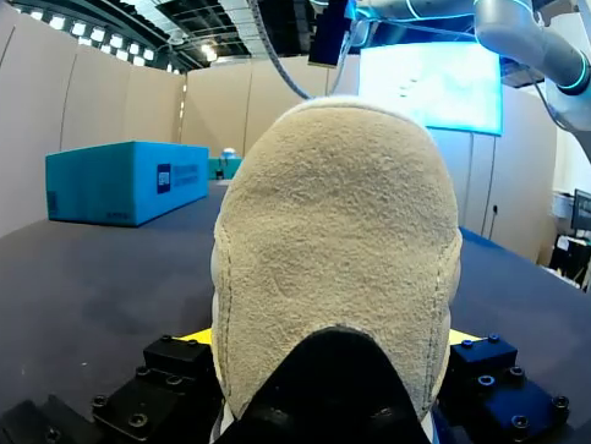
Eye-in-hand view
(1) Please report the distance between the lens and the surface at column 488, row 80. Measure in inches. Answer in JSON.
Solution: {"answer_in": 42.8}
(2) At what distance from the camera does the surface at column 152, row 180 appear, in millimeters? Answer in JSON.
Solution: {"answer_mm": 418}
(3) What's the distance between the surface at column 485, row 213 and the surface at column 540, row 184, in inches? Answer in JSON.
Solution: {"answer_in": 31.5}
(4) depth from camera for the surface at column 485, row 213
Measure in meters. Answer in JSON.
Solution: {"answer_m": 1.958}
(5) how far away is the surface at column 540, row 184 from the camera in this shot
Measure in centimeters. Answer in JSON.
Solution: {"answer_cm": 173.4}
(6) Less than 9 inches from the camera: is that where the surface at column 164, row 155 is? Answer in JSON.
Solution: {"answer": false}
